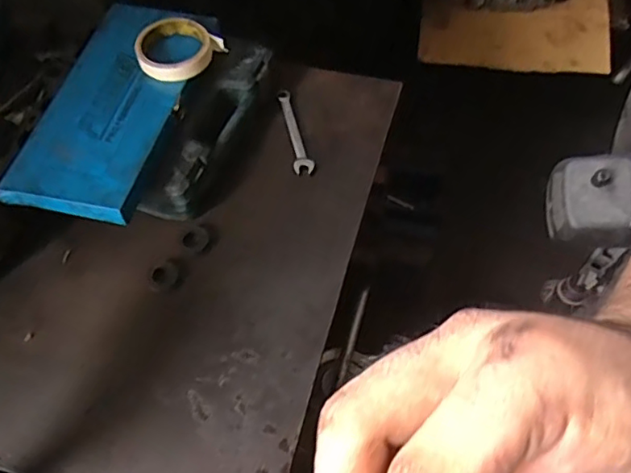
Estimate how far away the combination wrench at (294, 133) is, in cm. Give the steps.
Edge pixels: (287, 91), (306, 175)
Actual size parallel to the image plane ≈ 11.6 cm
Size in the image = √((306 − 287)² + (175 − 91)²) = 86 px
Focal length ≈ 560 px
Depth = focal length × actual size / size in the image = 560 × 11.6 / 86 = 75.5 cm
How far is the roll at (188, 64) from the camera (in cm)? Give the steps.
Edge pixels: (134, 49), (226, 49)
Actual size parallel to the image plane ≈ 11.5 cm
Size in the image = 226 − 134 = 92 px
Depth = focal length × actual size / size in the image = 560 × 11.5 / 92 = 70.0 cm
